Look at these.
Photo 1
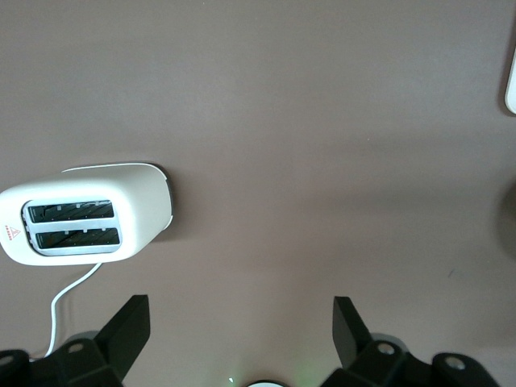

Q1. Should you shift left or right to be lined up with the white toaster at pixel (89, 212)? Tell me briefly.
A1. From what I can see, left.

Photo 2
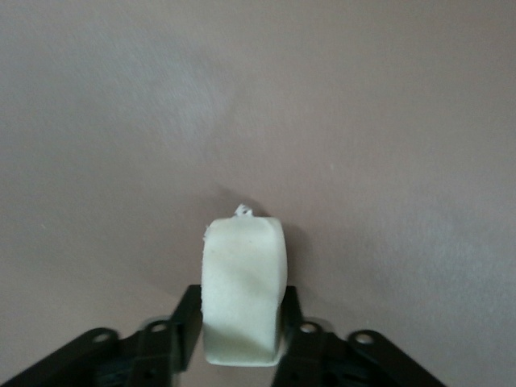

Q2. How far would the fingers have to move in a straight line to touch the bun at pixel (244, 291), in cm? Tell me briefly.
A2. Estimated at 3.8 cm.

